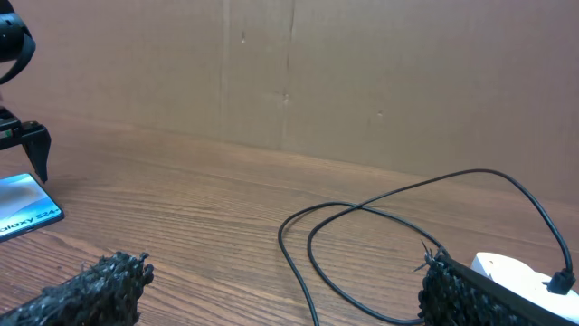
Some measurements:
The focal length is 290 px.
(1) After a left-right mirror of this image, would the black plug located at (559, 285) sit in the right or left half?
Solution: left
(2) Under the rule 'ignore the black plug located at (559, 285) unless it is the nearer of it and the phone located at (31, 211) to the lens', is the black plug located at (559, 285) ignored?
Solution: no
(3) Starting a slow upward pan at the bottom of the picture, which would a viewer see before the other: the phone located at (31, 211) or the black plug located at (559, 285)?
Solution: the black plug
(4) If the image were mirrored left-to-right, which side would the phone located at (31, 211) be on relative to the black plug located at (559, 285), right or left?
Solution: right
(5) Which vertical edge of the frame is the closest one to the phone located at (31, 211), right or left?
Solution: left
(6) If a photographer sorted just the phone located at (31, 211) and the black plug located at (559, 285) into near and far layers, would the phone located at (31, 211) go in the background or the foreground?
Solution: the background
